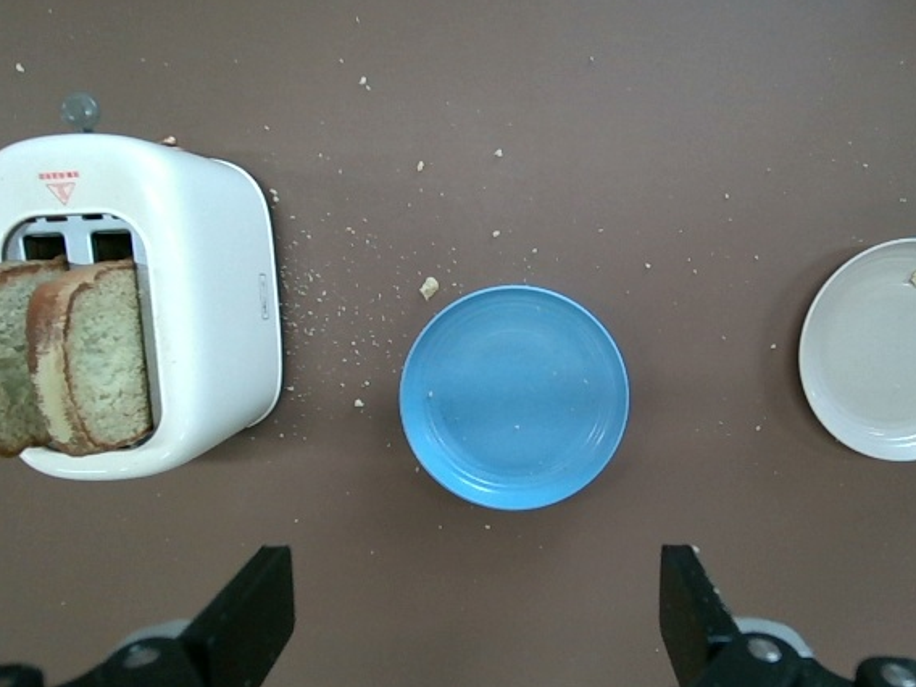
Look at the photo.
If you ran np.flipud on the photo, which side would the white toaster appear on, right or left?
[A] right
[B] left

B

To move the white toaster away from the middle of the image, do I slide it left or right?
[A] right
[B] left

B

